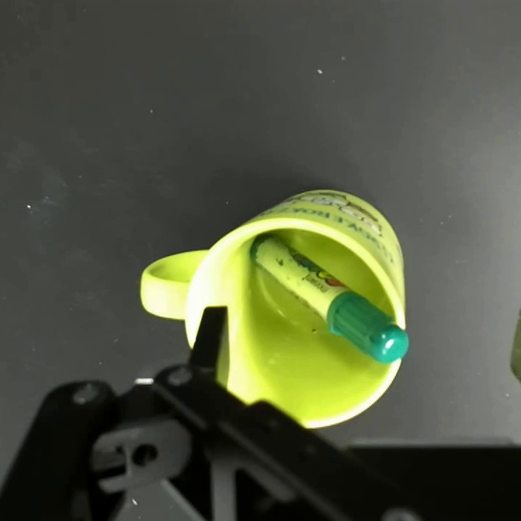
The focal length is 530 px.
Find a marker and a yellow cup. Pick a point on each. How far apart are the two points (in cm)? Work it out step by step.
Marker: at (309, 278), depth ≈ 22.7 cm
Yellow cup: at (280, 369), depth ≈ 25.1 cm
Gap across the image ≈ 4.6 cm
Depth gap = 25.1 - 22.7 = 2.4 cm
Straight-line distance = √(gap across the image² + depth gap²) = √(4.6² + 2.4²) = 5.2 cm
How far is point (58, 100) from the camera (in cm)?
30.9
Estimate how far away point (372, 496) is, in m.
0.073
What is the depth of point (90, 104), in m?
0.305
